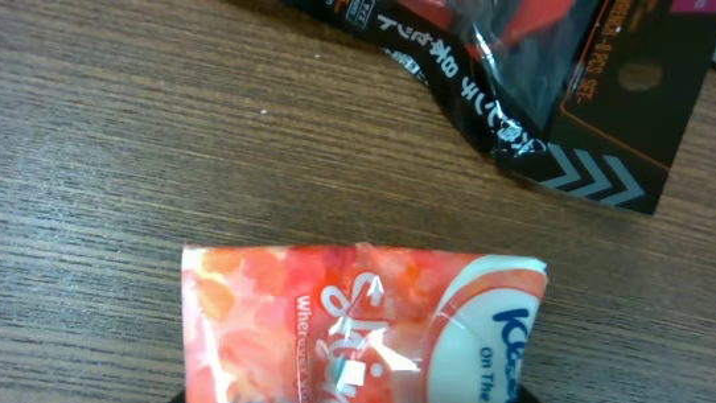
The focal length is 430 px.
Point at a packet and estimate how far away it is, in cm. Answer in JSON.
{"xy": [357, 341], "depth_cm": 6.8}
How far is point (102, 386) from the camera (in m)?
0.099
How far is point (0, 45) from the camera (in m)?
0.107
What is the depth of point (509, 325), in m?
0.070
